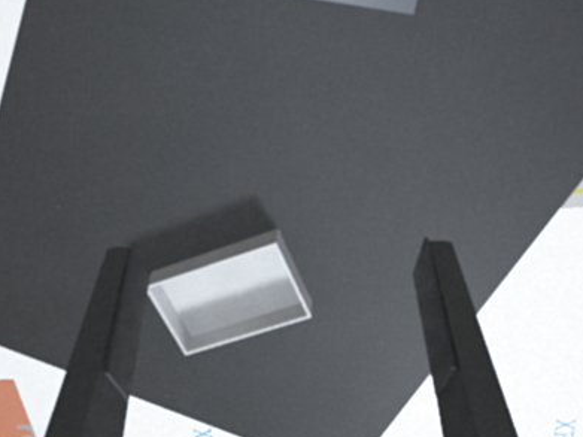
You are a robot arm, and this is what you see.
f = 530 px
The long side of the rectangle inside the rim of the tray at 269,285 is 11.8 centimetres.
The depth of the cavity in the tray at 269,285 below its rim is 2.2 centimetres.
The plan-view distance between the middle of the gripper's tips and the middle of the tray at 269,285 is 21.5 centimetres.
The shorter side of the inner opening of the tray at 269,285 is 7.4 centimetres.
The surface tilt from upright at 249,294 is 90°.
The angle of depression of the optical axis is 62°.
